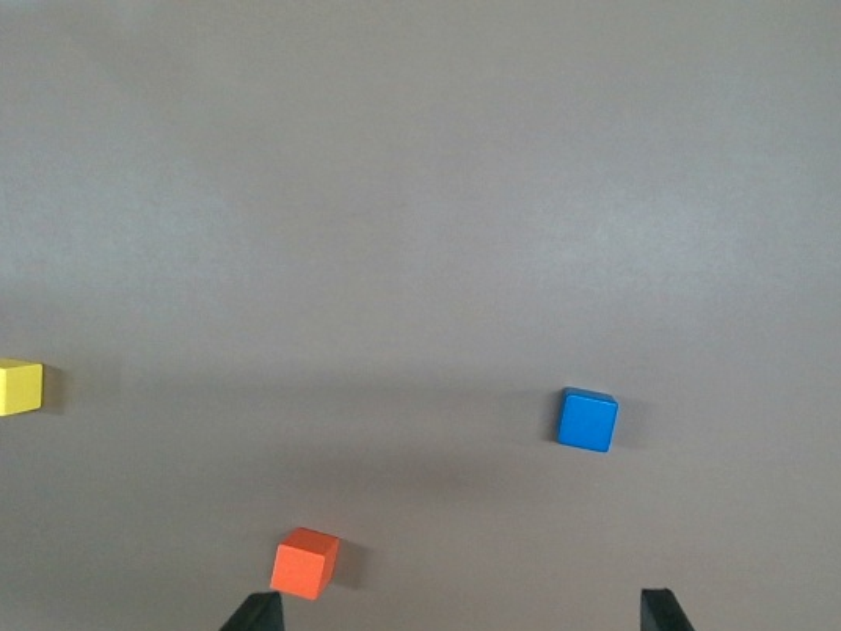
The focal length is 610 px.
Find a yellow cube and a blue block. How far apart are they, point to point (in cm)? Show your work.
Yellow cube: pixel (19, 377), depth ~ 62.5 cm
Blue block: pixel (587, 412), depth ~ 57.6 cm
Offset across the image ~ 58.3 cm
Depth offset = 62.5 - 57.6 = 4.9 cm
Straight-line distance = sqrt(offset across the image**2 + depth offset**2) = sqrt(58.3**2 + 4.9**2) = 58.5 cm
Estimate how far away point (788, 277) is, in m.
0.595
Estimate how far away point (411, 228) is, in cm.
61.0
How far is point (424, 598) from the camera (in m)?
0.663
